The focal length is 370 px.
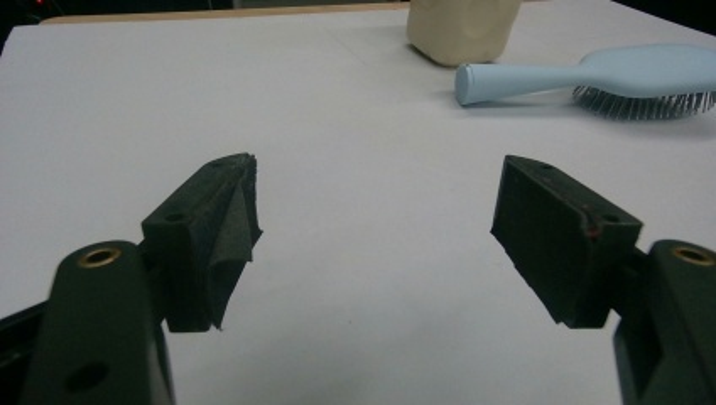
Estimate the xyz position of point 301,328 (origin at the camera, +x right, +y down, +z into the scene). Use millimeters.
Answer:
(-22, 49, 143)

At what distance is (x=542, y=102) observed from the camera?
313mm

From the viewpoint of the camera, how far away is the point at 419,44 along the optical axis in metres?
0.354

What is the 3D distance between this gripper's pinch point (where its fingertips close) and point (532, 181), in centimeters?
4.2

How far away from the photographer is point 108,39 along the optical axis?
333 millimetres

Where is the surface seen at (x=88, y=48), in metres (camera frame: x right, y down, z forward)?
(-0.234, -0.135, 0.316)

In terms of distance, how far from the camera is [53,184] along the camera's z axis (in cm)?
18.9

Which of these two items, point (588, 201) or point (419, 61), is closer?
point (588, 201)

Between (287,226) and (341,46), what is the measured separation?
0.253 m

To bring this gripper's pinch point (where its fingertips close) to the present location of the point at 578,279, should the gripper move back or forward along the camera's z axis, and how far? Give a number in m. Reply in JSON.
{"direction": "back", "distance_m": 0.032}

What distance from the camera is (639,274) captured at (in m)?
0.071

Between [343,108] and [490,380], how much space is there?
204mm

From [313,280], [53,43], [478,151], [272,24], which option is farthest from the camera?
[272,24]

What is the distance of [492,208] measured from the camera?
7.99 inches

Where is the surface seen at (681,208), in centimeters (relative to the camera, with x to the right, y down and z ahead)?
(19.5, 0.3, 21.9)

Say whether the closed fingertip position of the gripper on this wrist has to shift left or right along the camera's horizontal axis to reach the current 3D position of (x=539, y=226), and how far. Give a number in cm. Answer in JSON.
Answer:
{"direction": "right", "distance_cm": 3.9}

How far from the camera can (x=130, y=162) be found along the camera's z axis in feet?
0.679

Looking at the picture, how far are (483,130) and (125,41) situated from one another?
0.327 m

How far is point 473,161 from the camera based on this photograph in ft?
0.778

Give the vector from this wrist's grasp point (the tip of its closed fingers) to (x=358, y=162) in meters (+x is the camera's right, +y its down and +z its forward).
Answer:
(-0.004, -0.020, 0.118)

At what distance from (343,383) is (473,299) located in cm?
6.7

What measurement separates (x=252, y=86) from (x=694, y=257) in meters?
0.282

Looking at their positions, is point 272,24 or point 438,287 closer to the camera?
point 438,287

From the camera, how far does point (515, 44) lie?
0.417 metres

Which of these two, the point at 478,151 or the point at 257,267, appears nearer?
the point at 257,267

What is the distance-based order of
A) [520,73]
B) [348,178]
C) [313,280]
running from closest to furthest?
1. [313,280]
2. [348,178]
3. [520,73]
